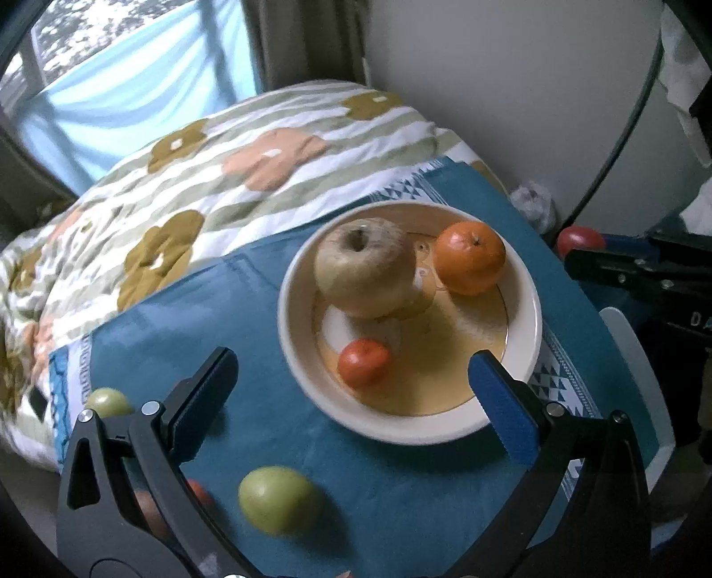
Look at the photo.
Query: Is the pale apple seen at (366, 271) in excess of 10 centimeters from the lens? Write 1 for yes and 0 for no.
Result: 1
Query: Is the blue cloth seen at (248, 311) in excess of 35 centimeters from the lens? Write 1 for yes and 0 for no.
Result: 0
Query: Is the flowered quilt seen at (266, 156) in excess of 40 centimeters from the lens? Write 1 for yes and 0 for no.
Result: 1
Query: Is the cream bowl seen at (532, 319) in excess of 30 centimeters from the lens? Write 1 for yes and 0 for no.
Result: 0
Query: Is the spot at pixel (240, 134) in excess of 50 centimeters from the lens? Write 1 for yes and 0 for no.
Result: 1
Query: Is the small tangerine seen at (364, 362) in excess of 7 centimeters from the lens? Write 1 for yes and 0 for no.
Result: 1
